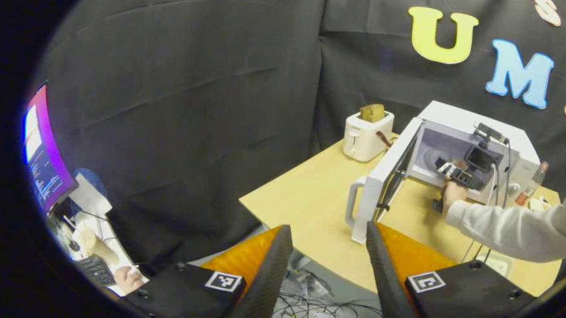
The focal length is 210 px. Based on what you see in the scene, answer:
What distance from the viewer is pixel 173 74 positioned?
2.088 feet

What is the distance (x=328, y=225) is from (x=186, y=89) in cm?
74.1

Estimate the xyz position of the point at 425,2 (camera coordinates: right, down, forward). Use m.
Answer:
(0.622, -0.848, 0.500)

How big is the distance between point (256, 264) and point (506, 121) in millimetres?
1199

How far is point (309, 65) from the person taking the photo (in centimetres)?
98.8

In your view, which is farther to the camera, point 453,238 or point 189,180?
point 189,180

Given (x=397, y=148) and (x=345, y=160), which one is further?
(x=345, y=160)

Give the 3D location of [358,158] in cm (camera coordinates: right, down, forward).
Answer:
(29.9, 0.0, 76.9)

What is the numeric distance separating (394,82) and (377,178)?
82.0 centimetres

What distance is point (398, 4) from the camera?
597 mm

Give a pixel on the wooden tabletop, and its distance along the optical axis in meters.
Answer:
(311, 197), 0.636 meters

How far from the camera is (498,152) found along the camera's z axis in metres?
0.329

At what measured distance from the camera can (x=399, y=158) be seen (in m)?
0.368

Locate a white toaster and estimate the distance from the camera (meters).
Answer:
[367,134], 0.688 meters

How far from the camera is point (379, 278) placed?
0.084 metres

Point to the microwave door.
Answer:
(378, 184)

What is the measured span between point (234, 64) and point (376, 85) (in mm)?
723

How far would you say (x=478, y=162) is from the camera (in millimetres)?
342

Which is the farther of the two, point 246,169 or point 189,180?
point 246,169

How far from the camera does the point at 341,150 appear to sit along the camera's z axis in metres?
0.862
